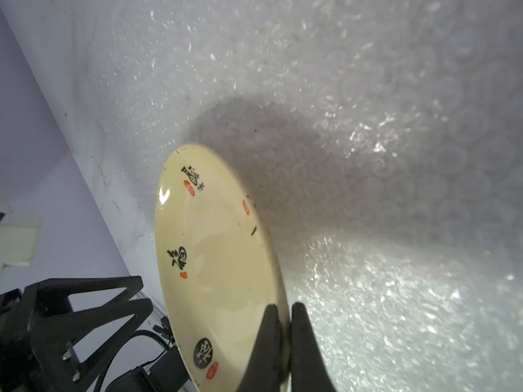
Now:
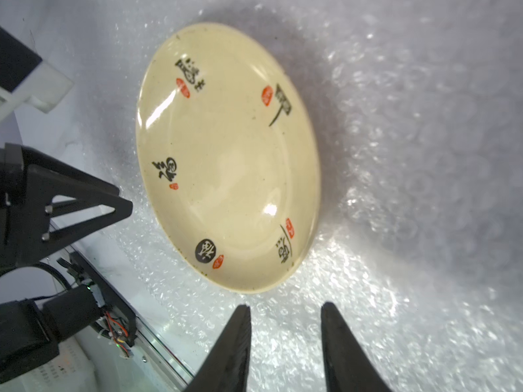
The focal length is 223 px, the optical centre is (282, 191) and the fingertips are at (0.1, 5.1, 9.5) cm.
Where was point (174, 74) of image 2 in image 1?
[182, 177]
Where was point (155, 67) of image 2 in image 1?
[166, 173]
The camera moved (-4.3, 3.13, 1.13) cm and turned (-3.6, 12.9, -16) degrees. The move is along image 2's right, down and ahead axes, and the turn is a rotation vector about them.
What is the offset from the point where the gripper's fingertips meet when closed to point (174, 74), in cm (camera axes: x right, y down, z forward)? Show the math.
Same point in image 1: (182, 177)
Lens distortion: small, but non-square pixels can throw off triangulation
Estimated depth ≈ 14.1 cm
Right of the camera ≈ -6.9 cm
Down from the camera ≈ -6.9 cm
From the fingertips = (right, down, depth) − fingertips = (-6.9, -6.9, 14.1) − (0.1, 5.1, 9.5) = (-7.0, -12.0, 4.6) cm
Would closing now pinch that exact spot? no
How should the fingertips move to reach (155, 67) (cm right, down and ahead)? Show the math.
Same point in image 1: (166, 173)
Lens distortion: small, but non-square pixels can throw off triangulation
Estimated depth ≈ 14.4 cm
Right of the camera ≈ -8.3 cm
Down from the camera ≈ -7.5 cm
From the fingertips = (right, down, depth) − fingertips = (-8.3, -7.5, 14.4) − (0.1, 5.1, 9.5) = (-8.4, -12.6, 4.9) cm
Would closing now pinch that exact spot? no
